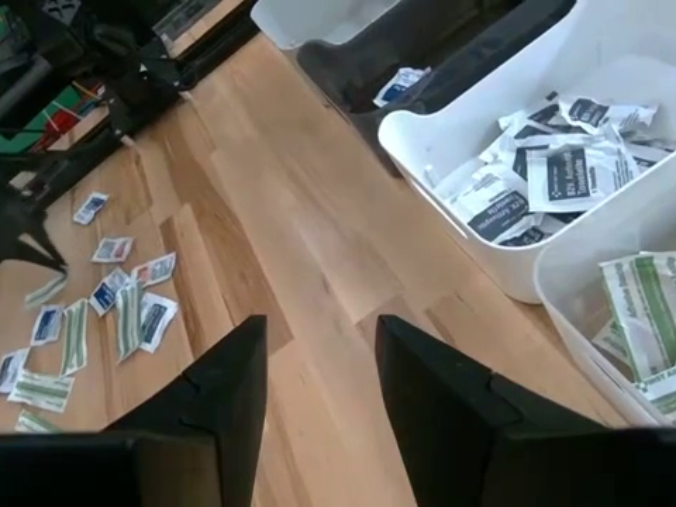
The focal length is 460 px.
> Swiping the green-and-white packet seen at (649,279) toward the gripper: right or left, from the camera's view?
left
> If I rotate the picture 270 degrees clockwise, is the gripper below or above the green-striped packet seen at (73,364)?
above
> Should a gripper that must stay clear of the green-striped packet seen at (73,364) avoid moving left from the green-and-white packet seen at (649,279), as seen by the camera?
yes
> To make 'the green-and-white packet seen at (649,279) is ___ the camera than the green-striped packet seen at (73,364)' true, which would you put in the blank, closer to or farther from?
closer to
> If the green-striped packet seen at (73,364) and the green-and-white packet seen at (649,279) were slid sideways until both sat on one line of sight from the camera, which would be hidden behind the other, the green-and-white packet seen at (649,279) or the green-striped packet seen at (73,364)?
the green-striped packet
